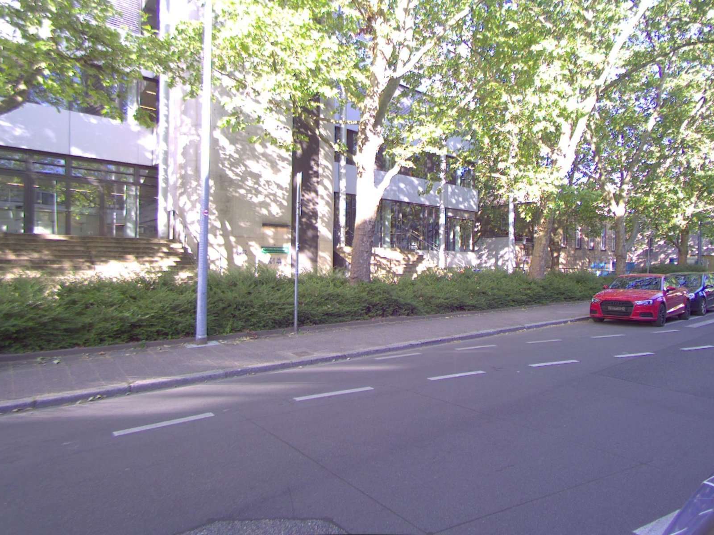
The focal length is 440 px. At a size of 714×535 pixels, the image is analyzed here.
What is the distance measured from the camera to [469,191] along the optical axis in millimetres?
33741

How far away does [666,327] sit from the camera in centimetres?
1122

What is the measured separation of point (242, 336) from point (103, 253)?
319 inches

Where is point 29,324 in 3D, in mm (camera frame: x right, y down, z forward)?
(-4843, 810, 6612)

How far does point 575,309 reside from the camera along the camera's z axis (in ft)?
49.1

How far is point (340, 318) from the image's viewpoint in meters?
10.2

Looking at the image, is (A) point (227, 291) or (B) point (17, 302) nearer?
(B) point (17, 302)

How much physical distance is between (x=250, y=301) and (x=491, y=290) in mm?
8130

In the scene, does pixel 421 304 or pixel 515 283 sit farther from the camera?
pixel 515 283

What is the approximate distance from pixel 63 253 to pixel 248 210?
633 cm

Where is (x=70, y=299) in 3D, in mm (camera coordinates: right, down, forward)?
(-5040, 549, 7859)

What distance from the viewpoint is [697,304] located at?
14725 millimetres

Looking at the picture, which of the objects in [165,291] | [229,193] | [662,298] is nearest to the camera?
[165,291]

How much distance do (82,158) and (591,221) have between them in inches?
1797

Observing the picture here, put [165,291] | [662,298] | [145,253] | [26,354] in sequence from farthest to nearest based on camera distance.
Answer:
[145,253]
[662,298]
[165,291]
[26,354]

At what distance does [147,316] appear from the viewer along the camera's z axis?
7.77m

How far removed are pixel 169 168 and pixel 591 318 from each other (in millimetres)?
15963

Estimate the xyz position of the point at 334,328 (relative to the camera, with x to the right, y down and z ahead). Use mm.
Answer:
(-497, 1290, 9699)

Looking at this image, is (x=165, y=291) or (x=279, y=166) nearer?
(x=165, y=291)

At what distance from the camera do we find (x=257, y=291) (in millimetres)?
9770

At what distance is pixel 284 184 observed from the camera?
60.0 feet

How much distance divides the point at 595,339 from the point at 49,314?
33.1 feet

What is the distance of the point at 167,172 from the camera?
1636cm
